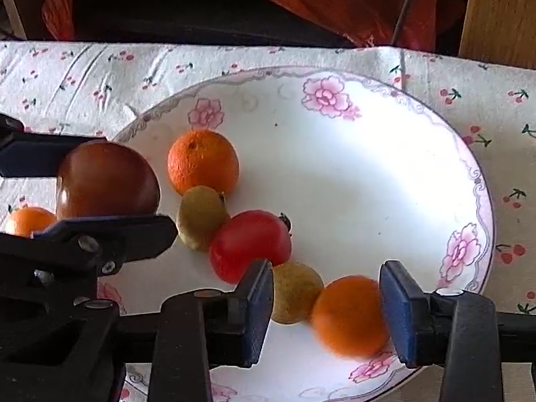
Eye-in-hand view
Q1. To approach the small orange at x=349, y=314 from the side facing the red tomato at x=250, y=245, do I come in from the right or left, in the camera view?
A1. Left

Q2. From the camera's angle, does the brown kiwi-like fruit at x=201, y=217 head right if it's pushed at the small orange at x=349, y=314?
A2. Yes

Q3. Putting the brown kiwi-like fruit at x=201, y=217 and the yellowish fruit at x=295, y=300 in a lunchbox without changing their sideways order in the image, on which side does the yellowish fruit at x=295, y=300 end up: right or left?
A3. Right

